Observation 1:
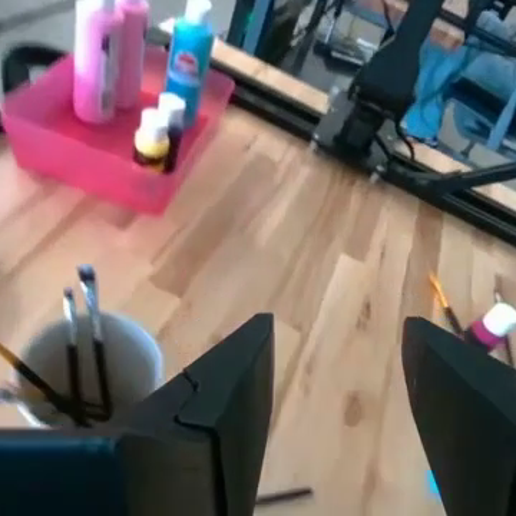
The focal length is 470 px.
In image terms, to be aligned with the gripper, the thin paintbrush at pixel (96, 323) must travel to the right.
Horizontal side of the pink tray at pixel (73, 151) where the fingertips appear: right
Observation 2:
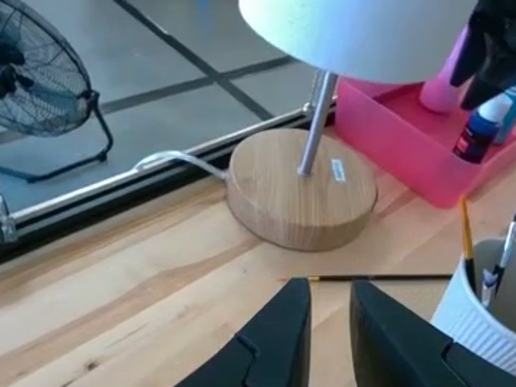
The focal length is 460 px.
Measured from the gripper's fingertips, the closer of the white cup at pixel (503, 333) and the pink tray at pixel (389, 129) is the white cup.
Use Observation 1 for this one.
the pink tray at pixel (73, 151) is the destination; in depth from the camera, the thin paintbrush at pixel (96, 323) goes farther
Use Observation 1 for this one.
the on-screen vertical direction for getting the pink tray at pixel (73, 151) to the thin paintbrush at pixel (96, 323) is down
